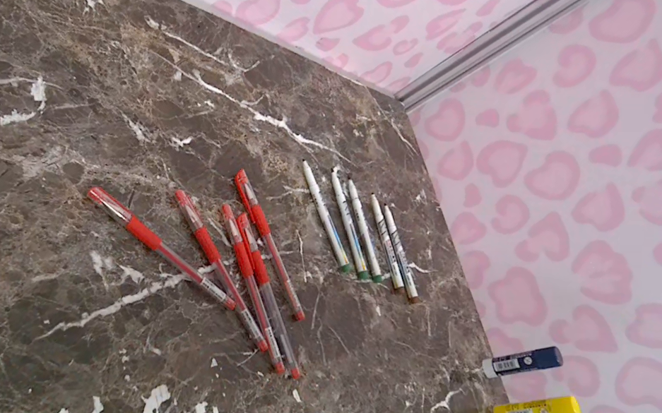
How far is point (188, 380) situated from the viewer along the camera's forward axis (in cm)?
33.5

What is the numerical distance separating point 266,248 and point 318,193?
0.122 metres

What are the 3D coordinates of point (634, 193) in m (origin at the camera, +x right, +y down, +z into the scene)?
(0.407, -0.012, 0.787)

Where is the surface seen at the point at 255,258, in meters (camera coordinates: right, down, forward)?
(-0.072, 0.045, 0.434)

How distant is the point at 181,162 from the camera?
41.5 centimetres

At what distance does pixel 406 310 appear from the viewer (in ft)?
2.096

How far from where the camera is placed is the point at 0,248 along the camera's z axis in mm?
258

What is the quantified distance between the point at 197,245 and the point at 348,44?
0.471 meters

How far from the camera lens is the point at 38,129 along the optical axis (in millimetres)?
311

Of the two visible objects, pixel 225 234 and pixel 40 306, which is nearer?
pixel 40 306

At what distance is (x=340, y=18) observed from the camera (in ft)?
2.315

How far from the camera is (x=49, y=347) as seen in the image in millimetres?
260

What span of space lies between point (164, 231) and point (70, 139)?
99 millimetres

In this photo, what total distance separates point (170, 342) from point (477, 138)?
2.312 feet

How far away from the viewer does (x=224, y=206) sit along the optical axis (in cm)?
43.0

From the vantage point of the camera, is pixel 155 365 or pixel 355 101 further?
pixel 355 101

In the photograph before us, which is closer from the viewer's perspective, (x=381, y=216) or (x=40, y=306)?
(x=40, y=306)

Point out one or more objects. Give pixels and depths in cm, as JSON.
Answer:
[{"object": "blue-capped tube", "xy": [522, 361], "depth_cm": 72.8}, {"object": "yellow tube", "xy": [538, 409], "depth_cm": 70.0}]
